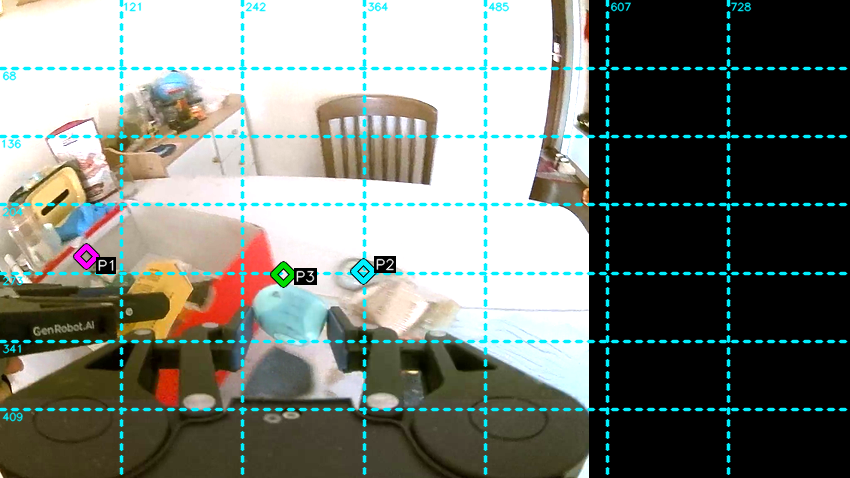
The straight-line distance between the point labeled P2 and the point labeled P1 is 0.364m.
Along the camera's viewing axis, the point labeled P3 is 0.396m out.
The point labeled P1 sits 0.353m from the camera.
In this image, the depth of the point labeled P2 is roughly 0.356m.
